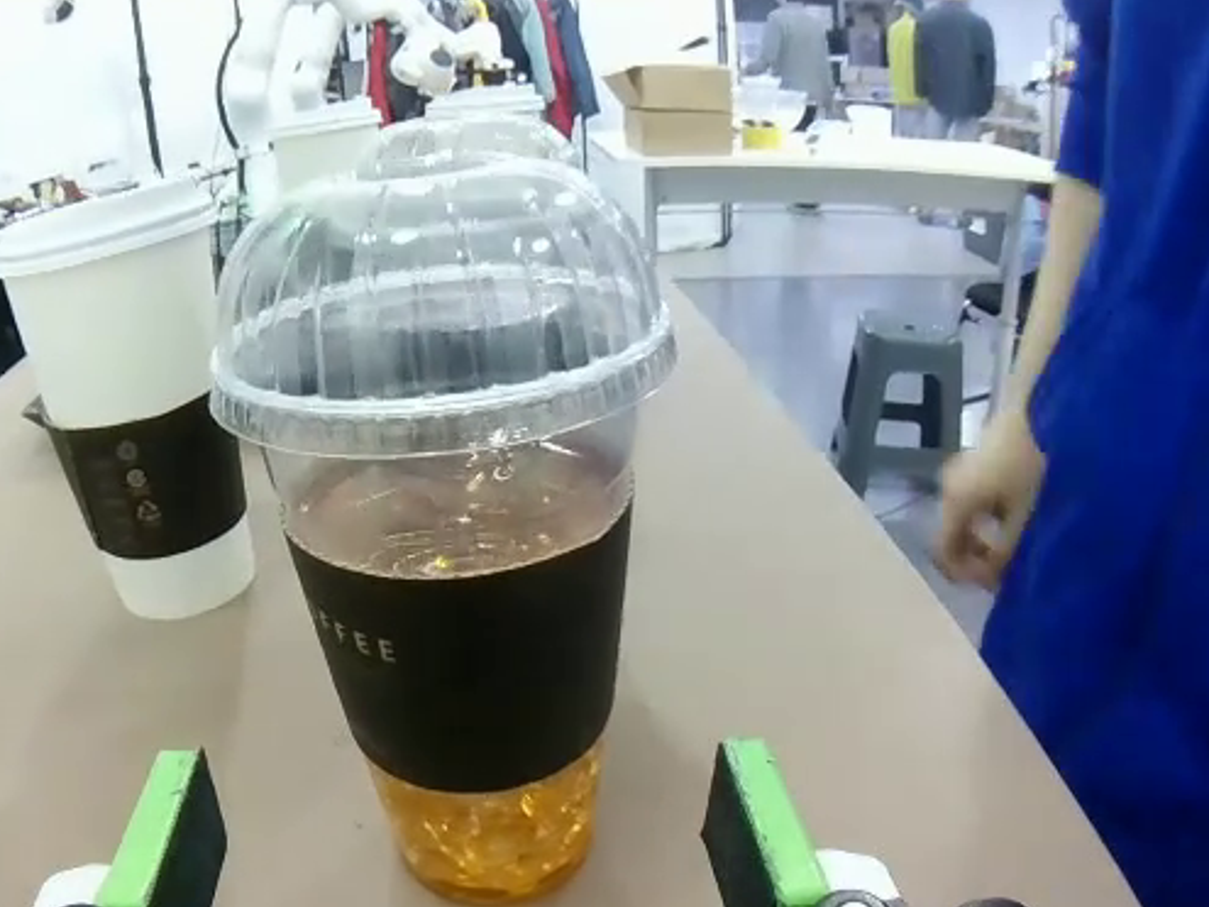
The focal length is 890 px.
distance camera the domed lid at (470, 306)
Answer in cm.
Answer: It's 14.2 cm away.
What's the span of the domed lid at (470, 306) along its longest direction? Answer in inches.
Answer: I make the domed lid at (470, 306) about 3.2 in.
